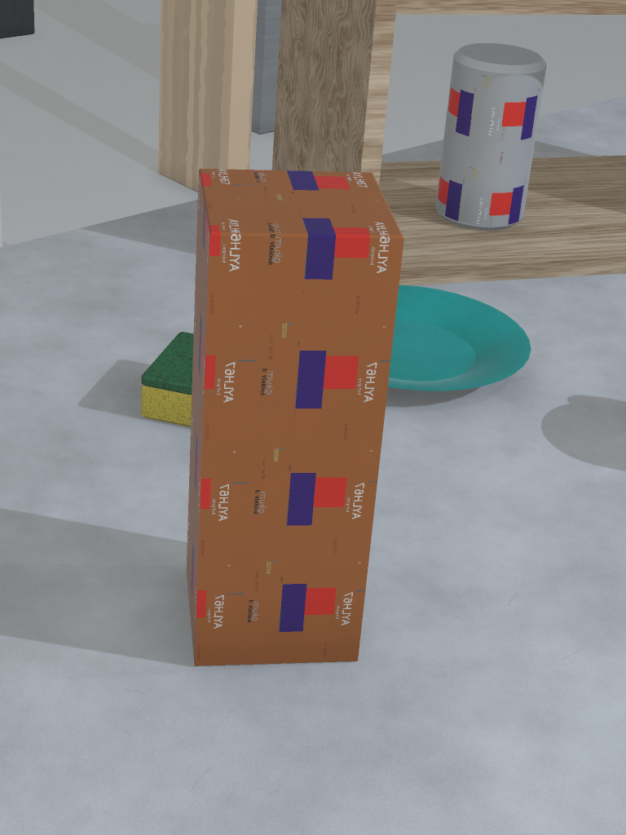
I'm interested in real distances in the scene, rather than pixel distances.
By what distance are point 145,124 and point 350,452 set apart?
2872mm

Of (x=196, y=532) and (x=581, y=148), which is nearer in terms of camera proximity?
(x=196, y=532)

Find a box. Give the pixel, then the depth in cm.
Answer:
(287,410), 53.0 cm

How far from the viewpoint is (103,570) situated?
2.104 ft

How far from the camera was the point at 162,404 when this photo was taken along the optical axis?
75.8cm

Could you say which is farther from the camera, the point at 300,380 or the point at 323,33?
the point at 323,33

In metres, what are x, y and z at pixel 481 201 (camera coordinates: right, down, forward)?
(0.122, -0.156, 0.999)

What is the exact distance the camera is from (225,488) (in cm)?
54.4

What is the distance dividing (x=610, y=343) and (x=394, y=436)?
20.1 cm

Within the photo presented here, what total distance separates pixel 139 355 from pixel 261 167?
2.311 metres

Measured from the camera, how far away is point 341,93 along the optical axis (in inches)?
36.30

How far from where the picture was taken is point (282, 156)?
1074 millimetres

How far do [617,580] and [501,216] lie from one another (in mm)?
411

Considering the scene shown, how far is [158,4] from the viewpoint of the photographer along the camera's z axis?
14.248 ft

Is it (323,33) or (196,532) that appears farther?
(323,33)

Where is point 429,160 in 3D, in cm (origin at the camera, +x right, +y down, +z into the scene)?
(10.0, -22.1, 118.6)

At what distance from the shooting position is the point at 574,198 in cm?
108.8

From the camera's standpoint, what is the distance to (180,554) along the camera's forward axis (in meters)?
0.657
